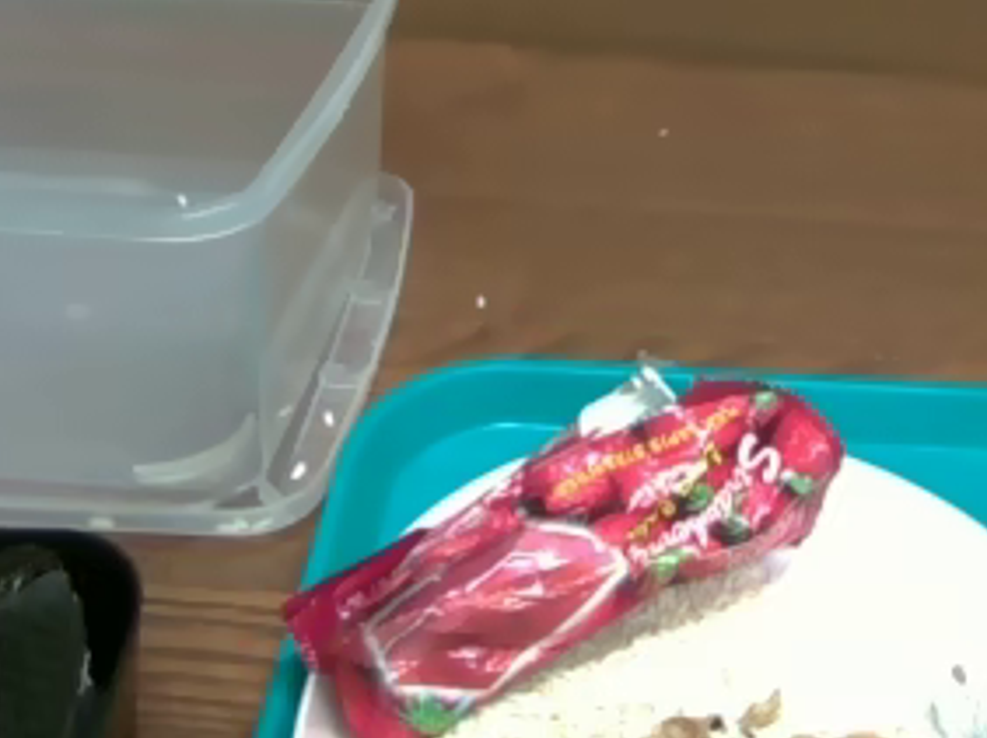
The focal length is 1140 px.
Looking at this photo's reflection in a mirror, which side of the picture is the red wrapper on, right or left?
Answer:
Left
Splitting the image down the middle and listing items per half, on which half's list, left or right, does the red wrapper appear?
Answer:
Right
